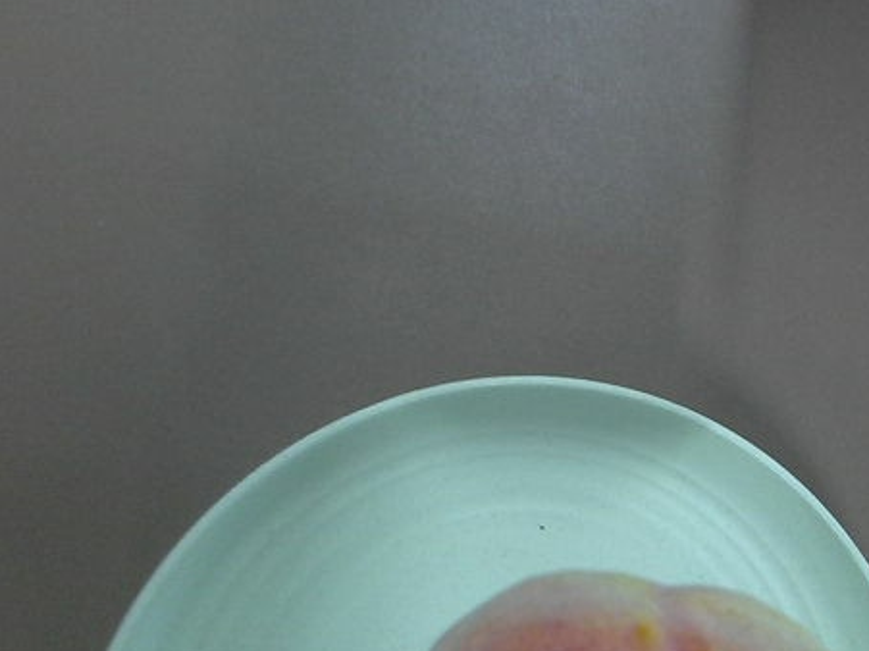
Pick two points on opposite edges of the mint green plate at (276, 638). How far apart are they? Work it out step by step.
Real span ≈ 19.7 cm
Opposite edges: (160, 567), (865, 564)
Span in the image = √((865 − 160)² + (567 − 564)²) = 705 px
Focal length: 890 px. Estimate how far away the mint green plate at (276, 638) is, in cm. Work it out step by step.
Distance from the camera = focal length × real span / span in the image = 890 × 19.7 / 705 = 24.9 cm
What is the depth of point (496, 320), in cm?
28.4
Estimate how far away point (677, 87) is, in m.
0.301
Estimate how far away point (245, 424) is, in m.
0.271
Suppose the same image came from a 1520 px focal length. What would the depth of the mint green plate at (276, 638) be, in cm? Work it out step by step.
Distance from the camera = focal length × real span / span in the image = 1520 × 19.7 / 705 = 42.5 cm
